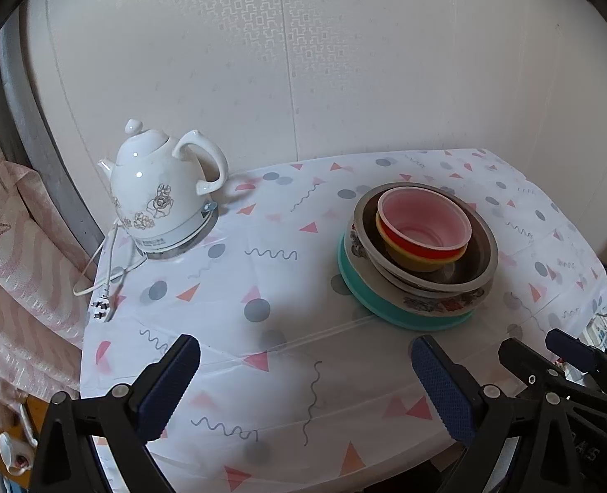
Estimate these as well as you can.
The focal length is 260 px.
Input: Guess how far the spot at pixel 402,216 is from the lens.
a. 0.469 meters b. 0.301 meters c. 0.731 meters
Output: b. 0.301 meters
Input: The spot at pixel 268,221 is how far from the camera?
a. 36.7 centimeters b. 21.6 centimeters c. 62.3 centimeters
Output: a. 36.7 centimeters
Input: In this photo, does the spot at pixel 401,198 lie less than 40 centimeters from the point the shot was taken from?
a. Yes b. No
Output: a. Yes
